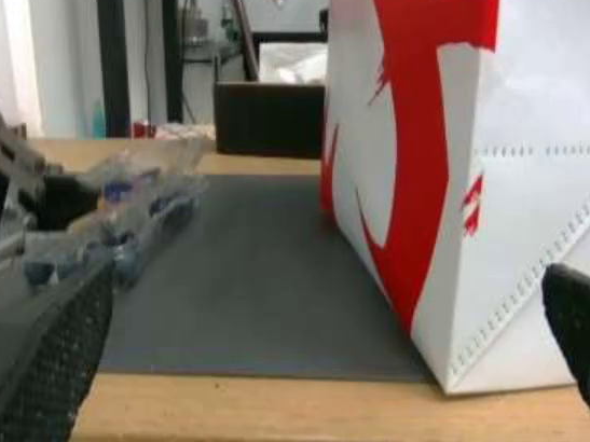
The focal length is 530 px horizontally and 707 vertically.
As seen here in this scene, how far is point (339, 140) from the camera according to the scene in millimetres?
408

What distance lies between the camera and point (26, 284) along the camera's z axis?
0.377 m

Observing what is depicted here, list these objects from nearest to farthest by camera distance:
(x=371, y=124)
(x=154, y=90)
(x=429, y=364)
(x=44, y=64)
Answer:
(x=429, y=364) < (x=371, y=124) < (x=44, y=64) < (x=154, y=90)

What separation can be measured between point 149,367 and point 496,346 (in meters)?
0.189

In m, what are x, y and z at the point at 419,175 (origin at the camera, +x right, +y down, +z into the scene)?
(0.066, -0.018, 0.285)

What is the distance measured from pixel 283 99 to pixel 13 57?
0.463 meters

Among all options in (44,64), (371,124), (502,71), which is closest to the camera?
(502,71)

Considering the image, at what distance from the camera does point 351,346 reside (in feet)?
1.040

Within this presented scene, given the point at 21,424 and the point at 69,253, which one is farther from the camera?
the point at 69,253

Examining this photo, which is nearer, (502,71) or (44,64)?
(502,71)

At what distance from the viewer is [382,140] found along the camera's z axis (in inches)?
12.71

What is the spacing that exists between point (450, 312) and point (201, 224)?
302 millimetres

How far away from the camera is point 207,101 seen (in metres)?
2.049

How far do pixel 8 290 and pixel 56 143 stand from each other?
0.535m

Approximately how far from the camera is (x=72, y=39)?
3.331 feet

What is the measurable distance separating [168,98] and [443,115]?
1.350 m

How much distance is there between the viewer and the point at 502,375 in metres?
0.270

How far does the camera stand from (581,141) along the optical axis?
254mm

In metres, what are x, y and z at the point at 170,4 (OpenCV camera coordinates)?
(-0.342, -0.444, 1.448)

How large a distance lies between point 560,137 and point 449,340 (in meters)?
0.089

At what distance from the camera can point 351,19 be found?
35.8cm

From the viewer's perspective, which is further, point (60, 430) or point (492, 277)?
point (492, 277)

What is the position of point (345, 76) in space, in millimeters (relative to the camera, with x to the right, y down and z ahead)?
(36, -77, 378)
